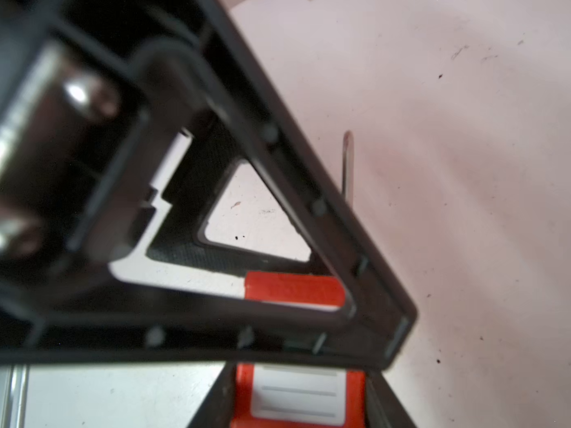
Comparing how far the spot at (550, 172) and the spot at (524, 400) are from the camera, the farther is the spot at (550, 172).
The distance of the spot at (452, 327) from the spot at (484, 216) is about 8 cm.
In camera coordinates, the spot at (452, 327) has a depth of 17 cm.
